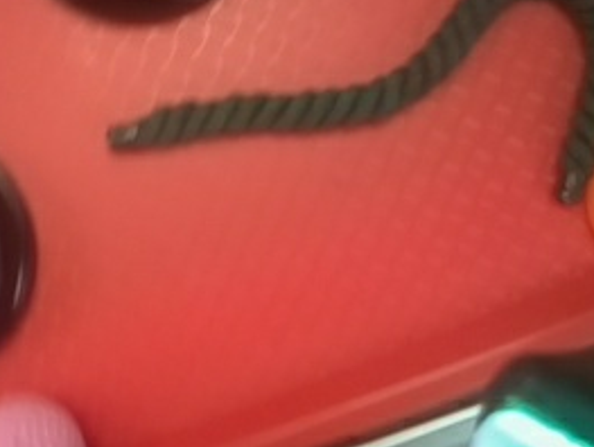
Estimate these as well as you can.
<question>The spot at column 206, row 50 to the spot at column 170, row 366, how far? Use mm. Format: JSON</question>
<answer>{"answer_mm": 110}</answer>
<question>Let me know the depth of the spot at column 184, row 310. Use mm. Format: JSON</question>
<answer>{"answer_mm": 257}</answer>
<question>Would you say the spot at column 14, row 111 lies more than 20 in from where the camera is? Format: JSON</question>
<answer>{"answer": false}</answer>
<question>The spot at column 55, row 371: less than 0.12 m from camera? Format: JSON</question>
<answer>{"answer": false}</answer>
